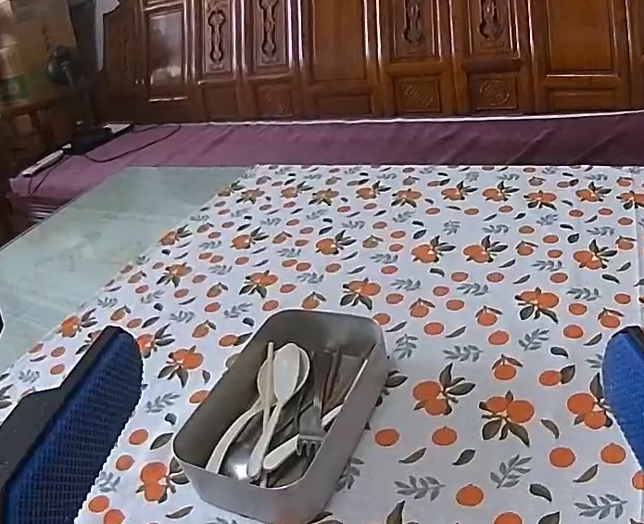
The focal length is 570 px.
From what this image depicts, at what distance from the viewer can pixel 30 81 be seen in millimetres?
1912

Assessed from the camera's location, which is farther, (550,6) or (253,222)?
(550,6)

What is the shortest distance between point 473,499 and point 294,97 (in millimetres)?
1535

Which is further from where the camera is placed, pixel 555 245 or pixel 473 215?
pixel 473 215

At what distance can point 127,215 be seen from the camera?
3.355ft

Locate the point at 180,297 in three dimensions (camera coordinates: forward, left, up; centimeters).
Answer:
(74.4, 18.8, -5.0)

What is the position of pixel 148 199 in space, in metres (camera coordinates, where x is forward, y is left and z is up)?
(1.069, 0.337, 0.113)

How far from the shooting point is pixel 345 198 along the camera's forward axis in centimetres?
91.0

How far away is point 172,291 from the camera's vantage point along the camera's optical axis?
2.485ft

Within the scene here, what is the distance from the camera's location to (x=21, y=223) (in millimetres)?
1841

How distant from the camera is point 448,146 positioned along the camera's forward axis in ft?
4.360

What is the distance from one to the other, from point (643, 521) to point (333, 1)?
1.605 metres

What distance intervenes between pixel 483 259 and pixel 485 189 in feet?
0.652

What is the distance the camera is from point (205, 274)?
78.1cm

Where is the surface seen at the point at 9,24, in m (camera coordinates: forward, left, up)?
(1.823, 1.228, 0.853)

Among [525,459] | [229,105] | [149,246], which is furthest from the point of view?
[229,105]

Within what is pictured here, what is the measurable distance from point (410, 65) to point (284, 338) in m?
1.186

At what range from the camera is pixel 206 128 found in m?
1.855

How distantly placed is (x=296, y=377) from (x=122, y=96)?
191.6 centimetres

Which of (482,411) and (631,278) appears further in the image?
(631,278)

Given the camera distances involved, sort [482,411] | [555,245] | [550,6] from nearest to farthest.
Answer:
[482,411] < [555,245] < [550,6]

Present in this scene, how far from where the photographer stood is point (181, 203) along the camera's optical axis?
3.368ft

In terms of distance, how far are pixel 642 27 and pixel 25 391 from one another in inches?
59.85
